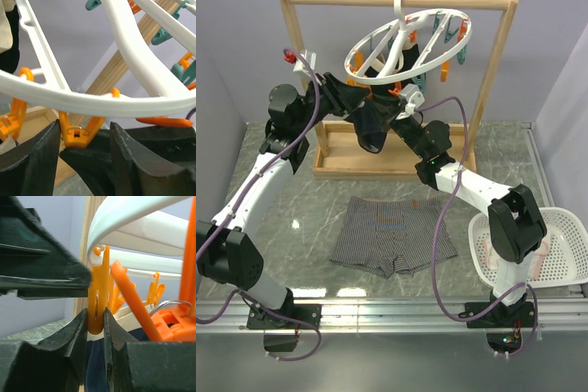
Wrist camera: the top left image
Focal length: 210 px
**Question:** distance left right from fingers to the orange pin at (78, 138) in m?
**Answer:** left 0.005

